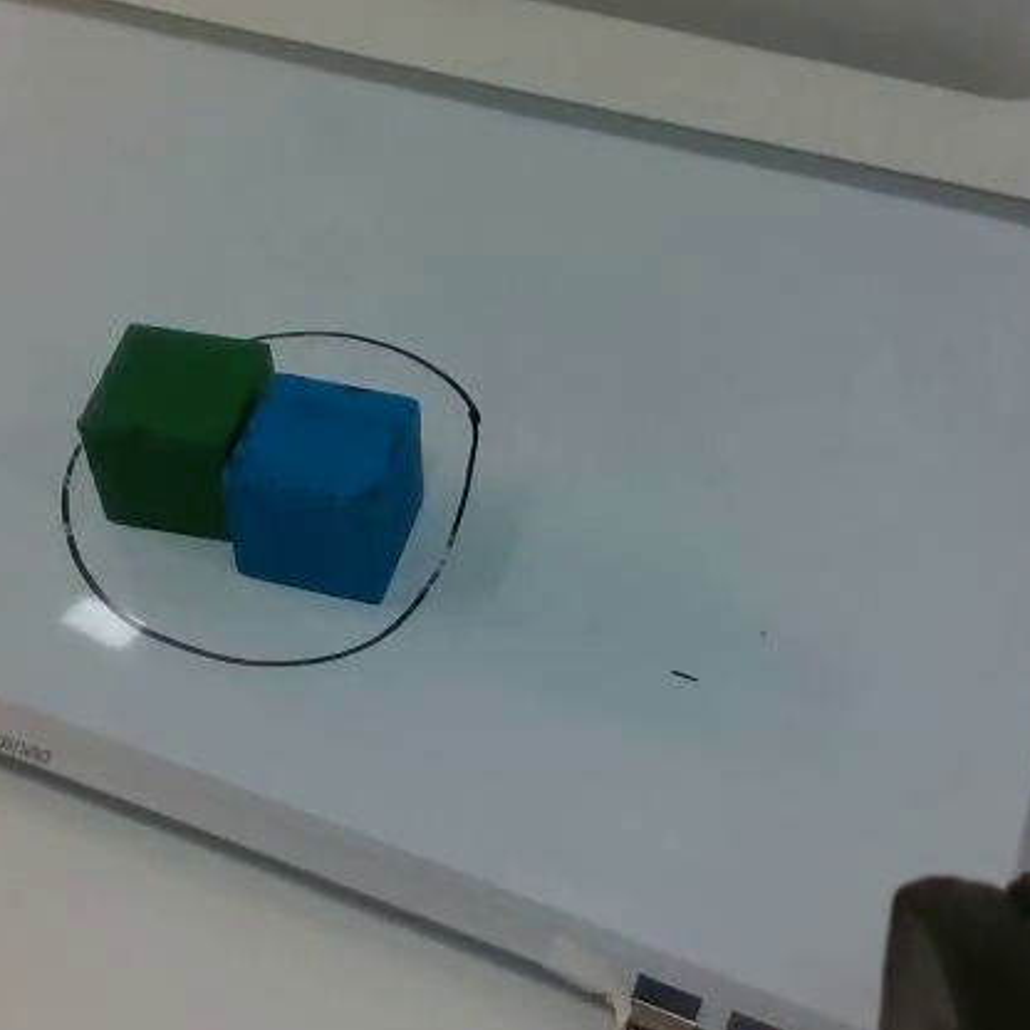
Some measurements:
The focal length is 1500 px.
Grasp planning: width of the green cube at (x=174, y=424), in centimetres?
5.0 centimetres

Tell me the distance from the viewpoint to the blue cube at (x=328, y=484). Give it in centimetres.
45.5 centimetres

